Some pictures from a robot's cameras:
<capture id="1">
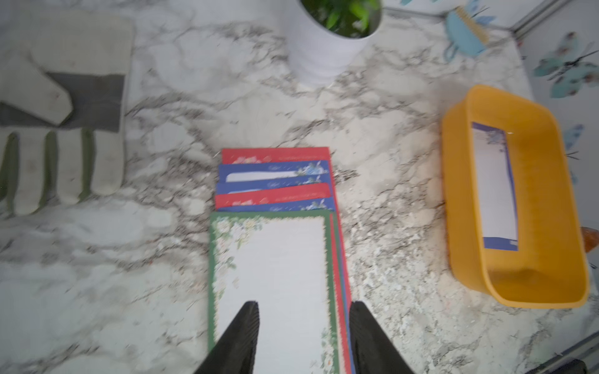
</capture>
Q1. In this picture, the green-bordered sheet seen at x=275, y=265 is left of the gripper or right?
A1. left

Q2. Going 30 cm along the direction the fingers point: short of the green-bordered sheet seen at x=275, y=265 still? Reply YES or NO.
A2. NO

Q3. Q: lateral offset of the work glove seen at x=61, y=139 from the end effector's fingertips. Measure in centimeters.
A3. left 28.5

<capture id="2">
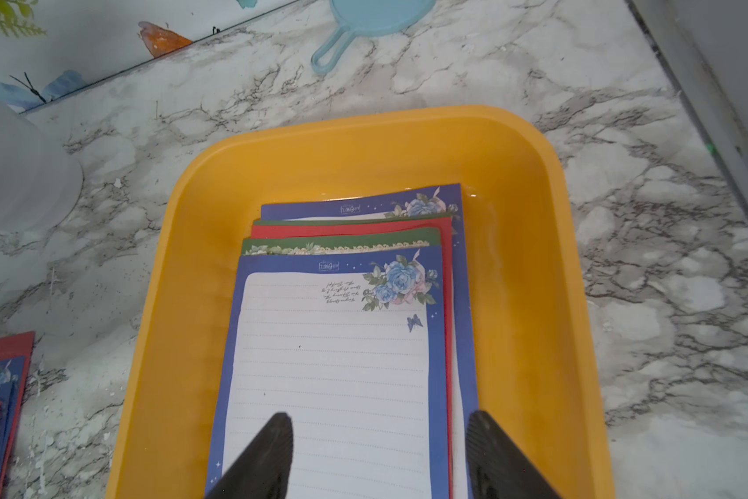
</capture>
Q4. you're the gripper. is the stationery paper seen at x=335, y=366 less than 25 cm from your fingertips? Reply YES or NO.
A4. YES

